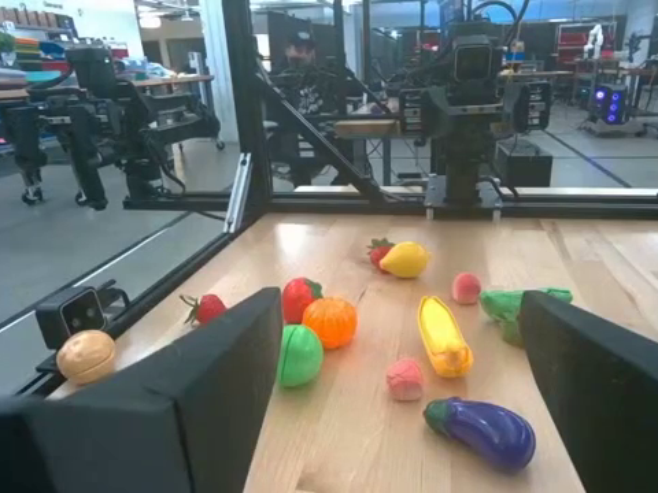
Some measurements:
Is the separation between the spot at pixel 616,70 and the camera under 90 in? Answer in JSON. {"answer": false}
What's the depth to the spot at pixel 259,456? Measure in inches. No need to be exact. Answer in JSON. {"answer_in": 12}
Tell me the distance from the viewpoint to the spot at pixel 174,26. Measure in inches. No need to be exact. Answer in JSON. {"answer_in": 188}
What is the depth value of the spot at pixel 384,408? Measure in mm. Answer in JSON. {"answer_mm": 338}
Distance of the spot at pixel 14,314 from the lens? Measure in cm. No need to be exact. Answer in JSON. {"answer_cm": 226}
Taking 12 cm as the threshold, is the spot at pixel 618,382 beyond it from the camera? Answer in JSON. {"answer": false}
